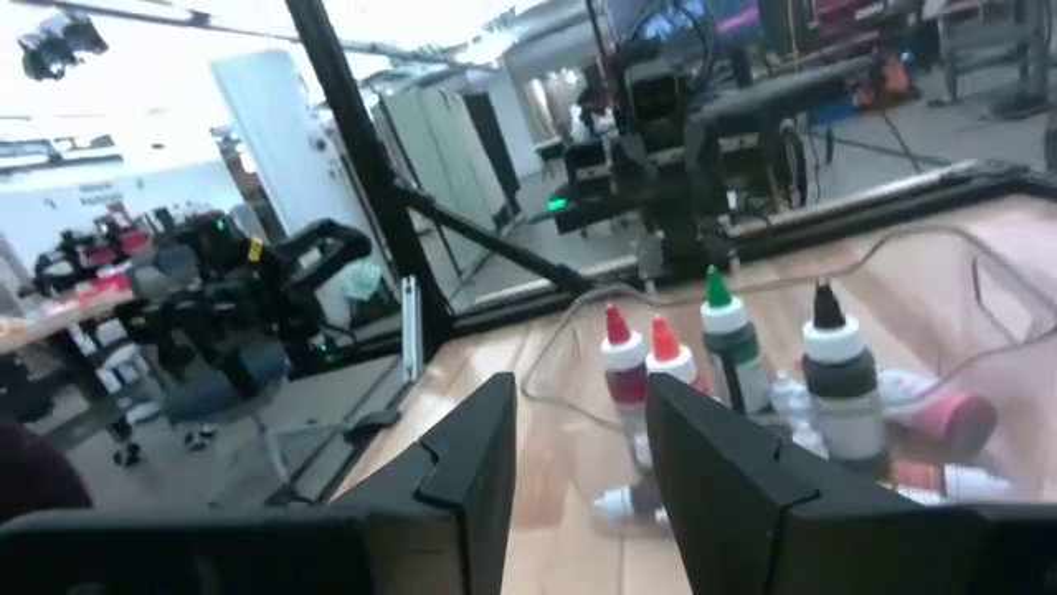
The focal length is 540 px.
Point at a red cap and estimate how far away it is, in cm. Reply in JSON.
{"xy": [666, 346], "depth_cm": 30.2}
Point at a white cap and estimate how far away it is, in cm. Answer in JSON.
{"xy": [834, 346], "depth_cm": 27.2}
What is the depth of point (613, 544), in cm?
31.7
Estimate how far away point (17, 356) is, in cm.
274.8
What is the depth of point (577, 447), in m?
0.419
